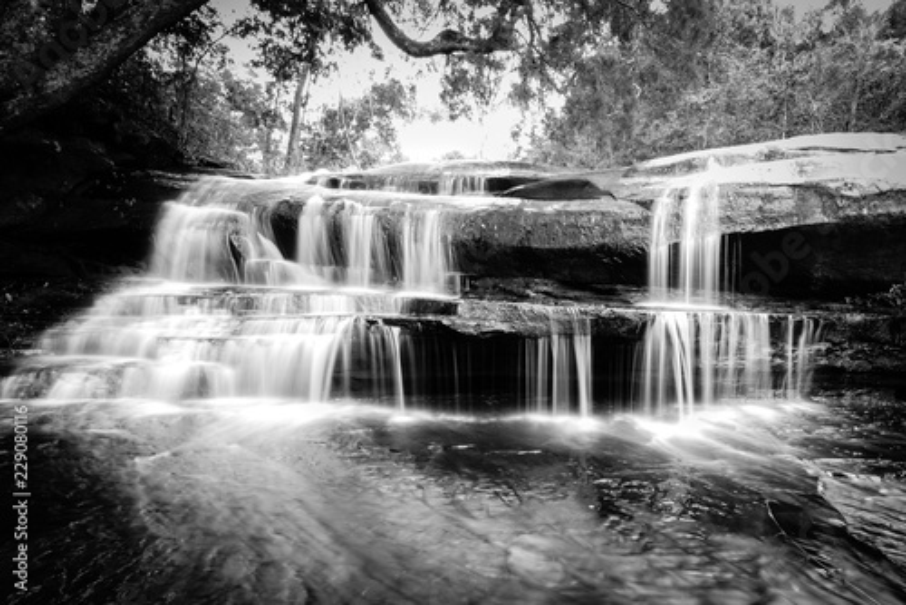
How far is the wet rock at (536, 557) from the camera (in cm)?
225.6
